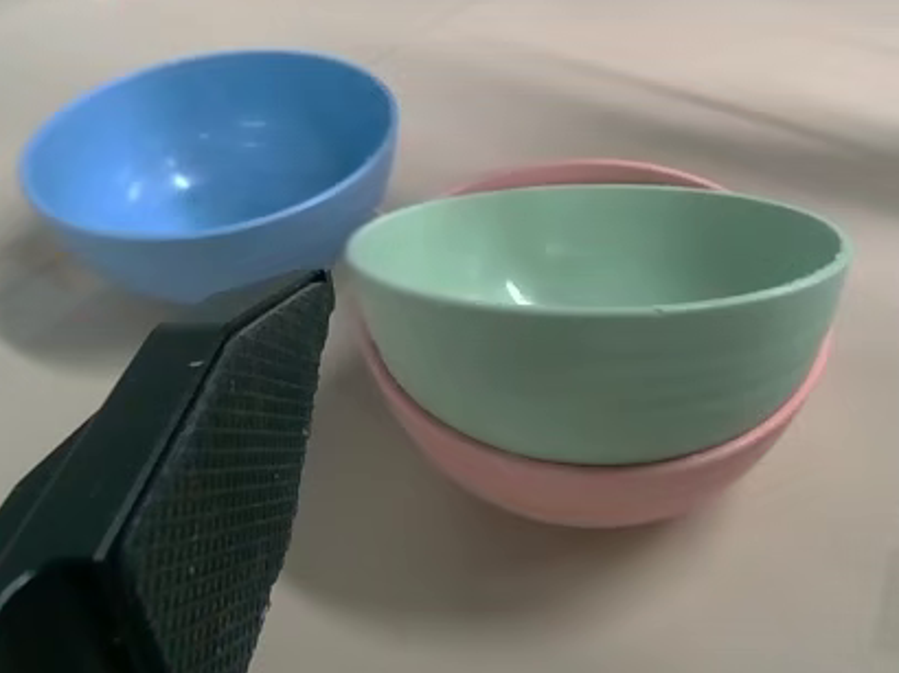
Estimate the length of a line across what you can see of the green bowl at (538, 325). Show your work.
Physical size ≈ 11.0 cm
Endpoints: (369, 325), (827, 325)
Size in pixels = 827 - 369 = 458 px
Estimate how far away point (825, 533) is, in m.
0.244
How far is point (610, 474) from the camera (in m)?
0.197
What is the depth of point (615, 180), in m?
0.310
